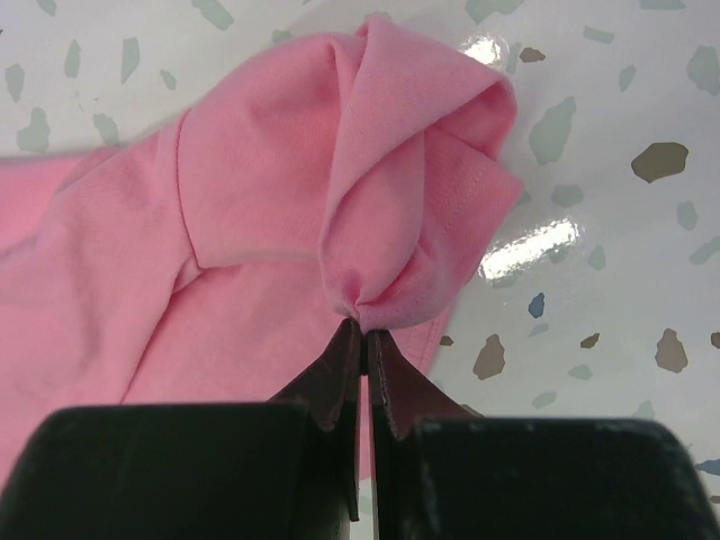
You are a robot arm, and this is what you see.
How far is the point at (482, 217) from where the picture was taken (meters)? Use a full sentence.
Measured from the camera, the point at (482, 217) is 0.168 m away.
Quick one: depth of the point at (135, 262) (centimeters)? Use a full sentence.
The point at (135, 262) is at a depth of 18.3 cm.
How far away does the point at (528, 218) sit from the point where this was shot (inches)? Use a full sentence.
The camera is separated from the point at (528, 218) by 7.0 in.
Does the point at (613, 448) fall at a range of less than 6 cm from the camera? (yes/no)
Yes
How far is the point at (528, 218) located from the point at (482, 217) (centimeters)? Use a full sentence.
A string stretched from the point at (528, 218) to the point at (482, 217) would measure 2.3 cm.
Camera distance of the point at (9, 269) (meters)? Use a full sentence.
The z-distance from the camera to the point at (9, 269) is 0.191 m.
